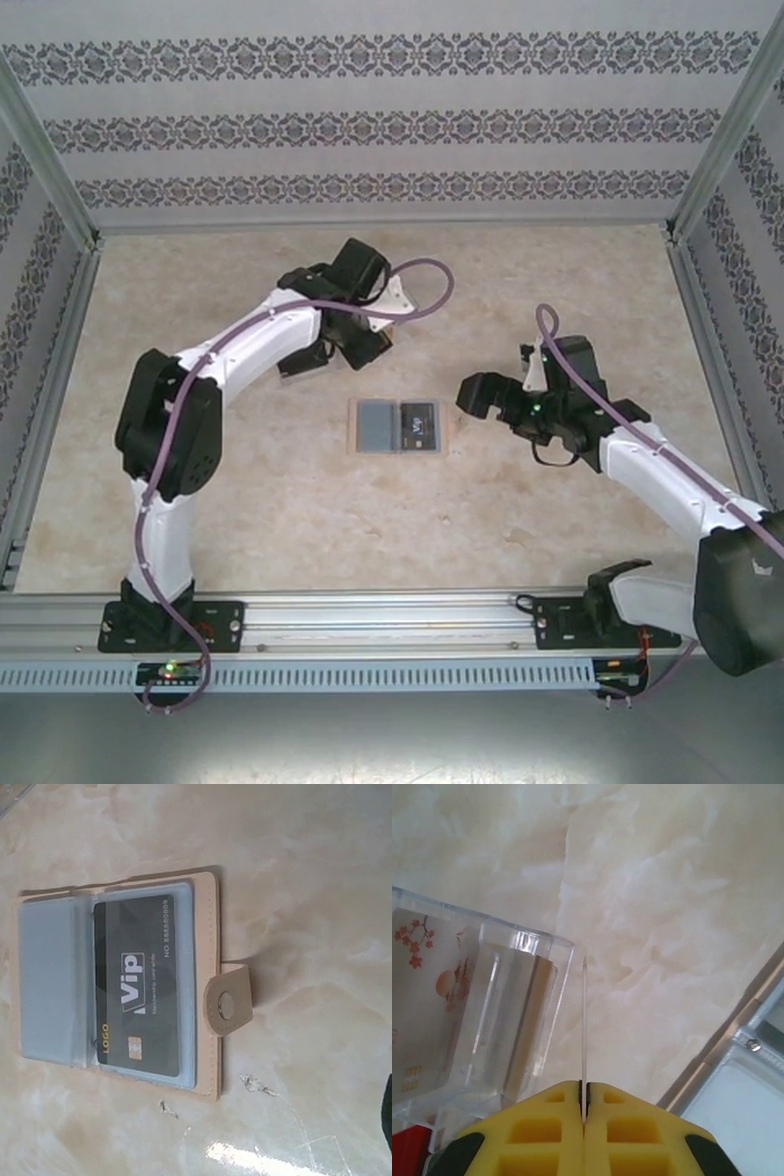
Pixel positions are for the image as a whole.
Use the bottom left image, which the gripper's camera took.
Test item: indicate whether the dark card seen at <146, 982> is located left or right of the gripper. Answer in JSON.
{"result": "left"}
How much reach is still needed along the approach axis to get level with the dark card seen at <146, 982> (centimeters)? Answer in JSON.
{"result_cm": 11.6}
